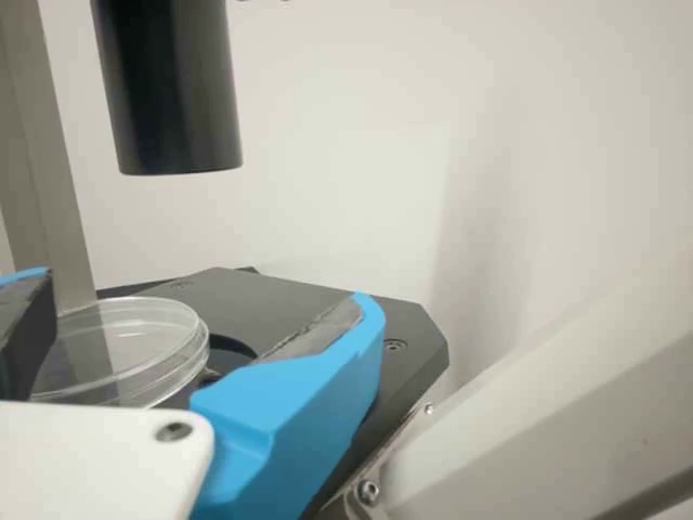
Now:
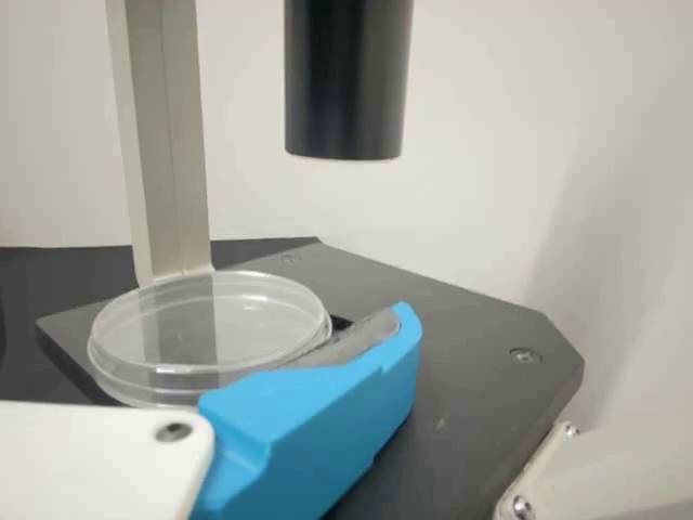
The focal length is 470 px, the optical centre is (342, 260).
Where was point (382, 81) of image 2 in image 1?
[205, 89]
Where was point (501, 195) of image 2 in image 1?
[402, 182]
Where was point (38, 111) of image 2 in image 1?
out of view
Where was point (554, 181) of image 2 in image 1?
[446, 163]
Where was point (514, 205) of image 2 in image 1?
[415, 191]
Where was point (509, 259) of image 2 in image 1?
[418, 244]
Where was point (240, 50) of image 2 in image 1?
hidden
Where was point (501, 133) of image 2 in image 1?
[393, 122]
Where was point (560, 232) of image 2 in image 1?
[458, 212]
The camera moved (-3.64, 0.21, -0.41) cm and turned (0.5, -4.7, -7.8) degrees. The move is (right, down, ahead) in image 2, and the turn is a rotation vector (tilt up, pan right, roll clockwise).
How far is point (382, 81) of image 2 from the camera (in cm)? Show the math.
In image 1: (205, 89)
Lens distortion: small
With the camera's turn undone = (205, 89) rotated by (-0.5, 4.7, 7.8) degrees = (270, 83)
Disparity in x = 270 - 382 = -112 px
Pixels from centre = 270 - 342 = -72 px
Depth = (focal length * move right - pixels from centre * move ahead) / disparity = (470 * (-3.64) - (-72) * (-0.41)) / (-112) = (-1710.8 - 29.52) / (-112) = -1740.32 / (-112) = 15.5 cm
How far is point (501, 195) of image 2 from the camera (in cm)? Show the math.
In image 1: (402, 182)
Lens distortion: small
With the camera's turn undone = (402, 182) rotated by (-0.5, 4.7, 7.8) degrees = (451, 197)
Disparity in x = 451 - 501 = -50 px
Pixels from centre = 451 - 342 = 109 px
Depth = (focal length * move right - pixels from centre * move ahead) / disparity = (470 * (-3.64) - 109 * (-0.41)) / (-50) = (-1710.8 - (-44.69)) / (-50) = -1666.11 / (-50) = 33.3 cm
